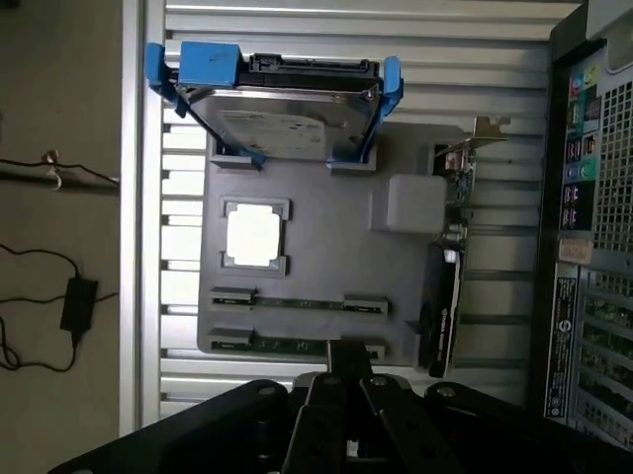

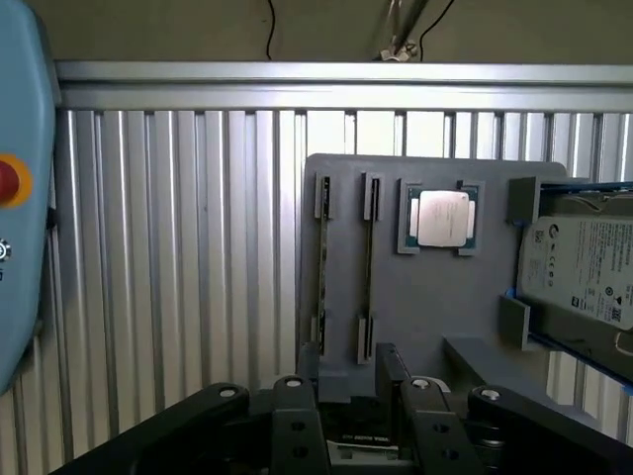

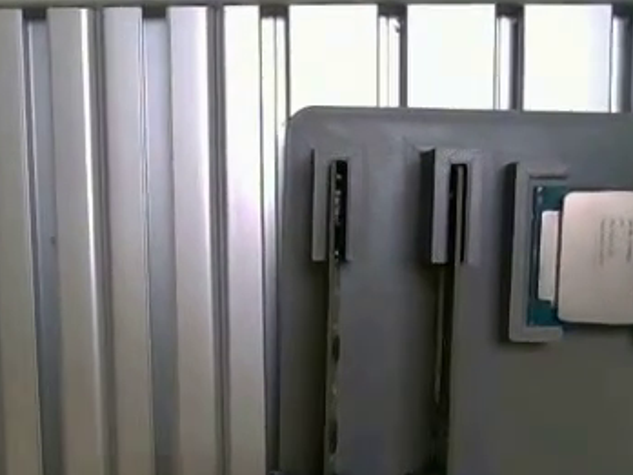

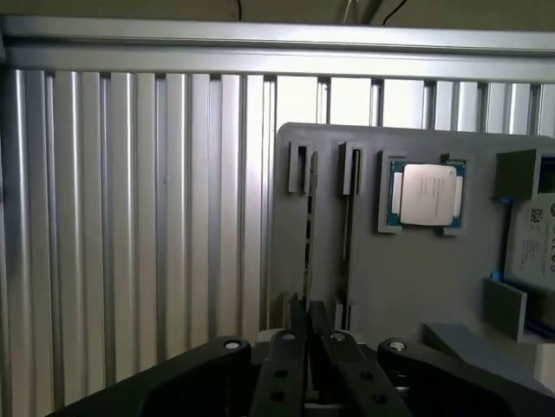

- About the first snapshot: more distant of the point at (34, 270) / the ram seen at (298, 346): the point at (34, 270)
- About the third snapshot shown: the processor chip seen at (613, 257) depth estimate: 229 mm
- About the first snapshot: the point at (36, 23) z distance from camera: 1189 mm
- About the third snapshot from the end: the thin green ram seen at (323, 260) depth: 304 mm
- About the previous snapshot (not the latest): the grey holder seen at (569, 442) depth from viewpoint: 243 mm
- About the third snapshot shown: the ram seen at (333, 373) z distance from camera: 233 mm
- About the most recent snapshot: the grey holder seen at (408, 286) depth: 252 mm
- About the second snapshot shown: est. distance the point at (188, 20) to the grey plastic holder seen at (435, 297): 1146 mm
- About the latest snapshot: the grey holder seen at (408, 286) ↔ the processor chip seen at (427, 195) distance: 69 mm
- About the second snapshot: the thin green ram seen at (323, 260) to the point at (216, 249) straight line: 88 mm
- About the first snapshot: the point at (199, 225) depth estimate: 342 mm
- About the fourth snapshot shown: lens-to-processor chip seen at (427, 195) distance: 234 mm
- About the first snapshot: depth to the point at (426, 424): 84 mm
